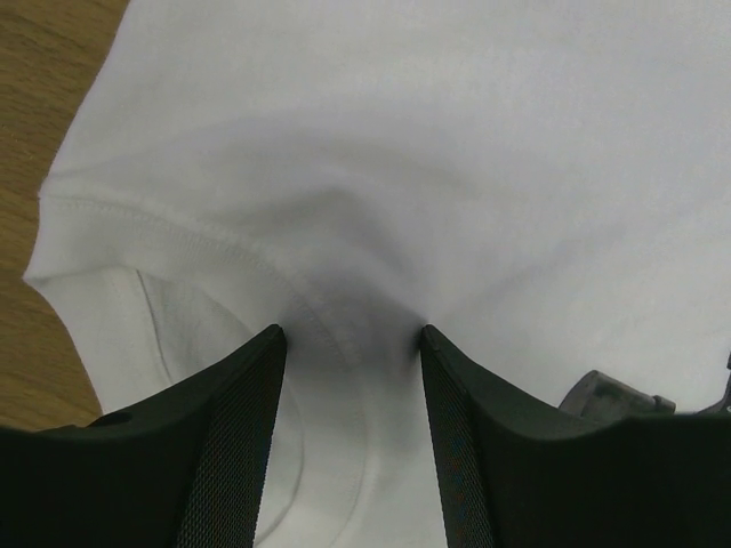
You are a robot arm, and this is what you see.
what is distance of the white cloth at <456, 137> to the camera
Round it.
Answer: ~0.13m.
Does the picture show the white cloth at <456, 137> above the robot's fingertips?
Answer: Yes.
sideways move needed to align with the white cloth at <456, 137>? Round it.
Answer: Right 0.03m.
